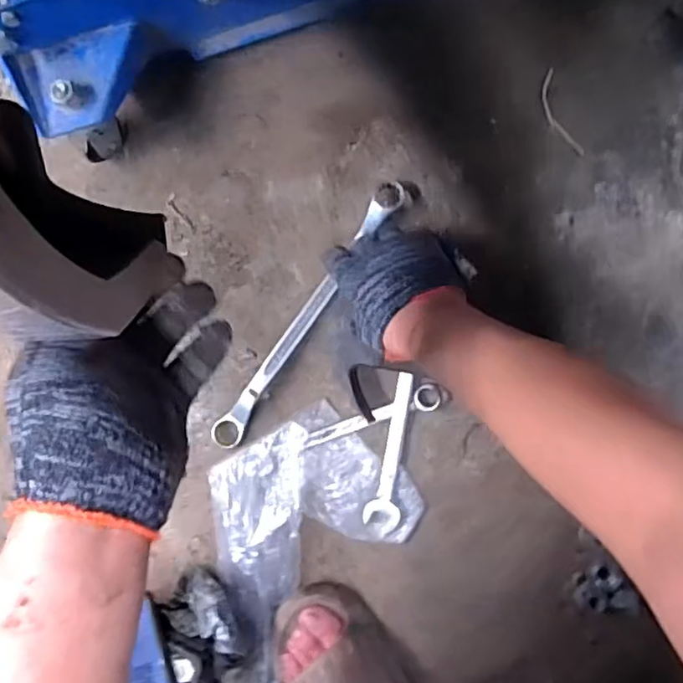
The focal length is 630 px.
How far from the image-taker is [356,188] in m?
0.650

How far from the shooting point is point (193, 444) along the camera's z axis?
672mm

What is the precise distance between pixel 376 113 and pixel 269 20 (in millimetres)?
142

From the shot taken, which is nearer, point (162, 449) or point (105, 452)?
point (105, 452)

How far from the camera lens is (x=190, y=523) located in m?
0.685

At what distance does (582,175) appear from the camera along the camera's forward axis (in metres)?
0.619

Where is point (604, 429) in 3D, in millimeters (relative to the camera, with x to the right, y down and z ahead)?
(142, 47, 338)

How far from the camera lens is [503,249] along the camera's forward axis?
0.629 m

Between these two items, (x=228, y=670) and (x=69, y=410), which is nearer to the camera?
(x=69, y=410)

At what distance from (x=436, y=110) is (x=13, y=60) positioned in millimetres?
419

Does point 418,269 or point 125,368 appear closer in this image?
point 125,368

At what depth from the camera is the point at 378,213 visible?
0.632 metres

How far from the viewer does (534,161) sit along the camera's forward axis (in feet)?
2.036

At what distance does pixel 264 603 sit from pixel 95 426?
17.61 inches

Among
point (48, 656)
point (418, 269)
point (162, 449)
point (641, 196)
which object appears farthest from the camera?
point (641, 196)

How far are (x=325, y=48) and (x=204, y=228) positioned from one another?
22.4 centimetres

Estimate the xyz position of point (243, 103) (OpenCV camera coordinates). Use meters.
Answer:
(-0.103, -0.252, 0.665)

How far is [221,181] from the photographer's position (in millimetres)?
675

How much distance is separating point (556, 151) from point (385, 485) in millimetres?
374

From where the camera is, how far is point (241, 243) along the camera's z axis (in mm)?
670

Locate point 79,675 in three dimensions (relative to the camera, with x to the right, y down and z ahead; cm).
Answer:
(-11.0, 14.0, 26.4)

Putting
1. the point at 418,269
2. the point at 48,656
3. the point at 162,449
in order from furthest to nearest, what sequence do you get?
1. the point at 418,269
2. the point at 162,449
3. the point at 48,656

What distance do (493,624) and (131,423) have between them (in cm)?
50.0
